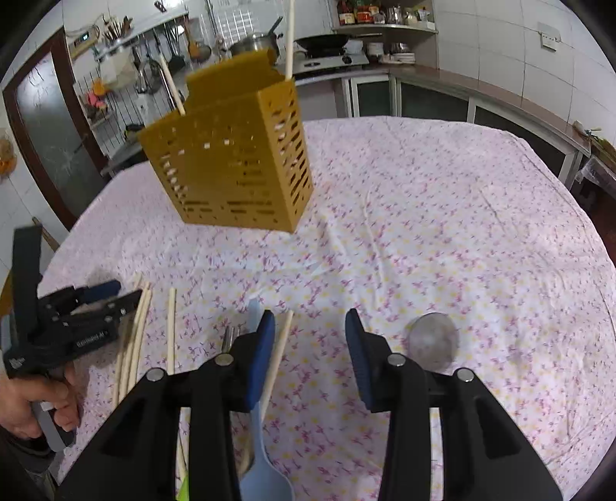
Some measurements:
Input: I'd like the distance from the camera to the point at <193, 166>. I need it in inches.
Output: 7.6 inches
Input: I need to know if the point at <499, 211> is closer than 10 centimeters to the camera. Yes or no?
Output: No
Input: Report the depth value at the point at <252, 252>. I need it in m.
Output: 0.213 meters
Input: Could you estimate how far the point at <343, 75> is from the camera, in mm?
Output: 918 millimeters
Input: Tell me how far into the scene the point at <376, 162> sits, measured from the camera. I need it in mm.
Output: 283 millimeters
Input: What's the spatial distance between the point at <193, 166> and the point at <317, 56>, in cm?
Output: 130.1 centimeters
